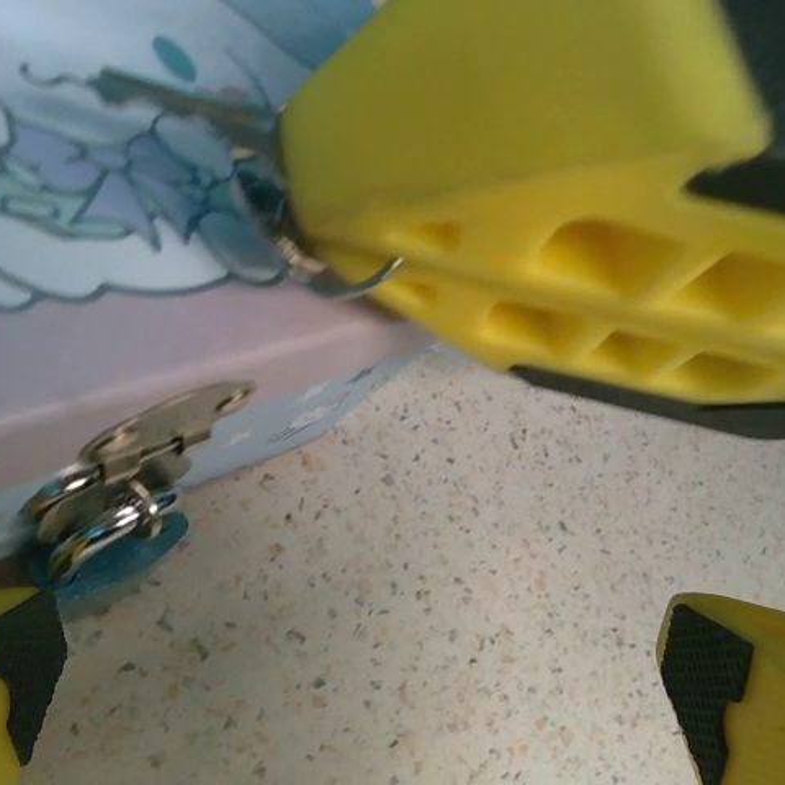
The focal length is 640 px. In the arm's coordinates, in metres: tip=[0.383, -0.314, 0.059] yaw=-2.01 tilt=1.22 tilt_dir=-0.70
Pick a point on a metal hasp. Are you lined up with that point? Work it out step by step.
Metal hasp: at (115, 494)
Spot straight below the gripper: (220, 687)
Gap right in the picture ≈ -0.036 m
Gap up in the picture ≈ 0.014 m
Picture right, in the arm's axes = (cos(yaw), sin(yaw)) = (cos(-2.01), sin(-2.01)) = (-0.425, -0.905)
Picture up, in the arm's axes = (-sin(yaw), cos(yaw)) = (0.905, -0.425)
Move = gap right * picture right + gap up * picture up = -0.036 * (-0.425, -0.905) + 0.014 * (0.905, -0.425) = (0.028, 0.027) m
Goal = tip + move = (0.383, -0.314) + (0.028, 0.027) = (0.411, -0.287) m
Length of the move = sqrt(0.028^2 + 0.027^2) = 0.039 m
Lined up (within 0.02 m)? 0.039 >= 0.02, so no
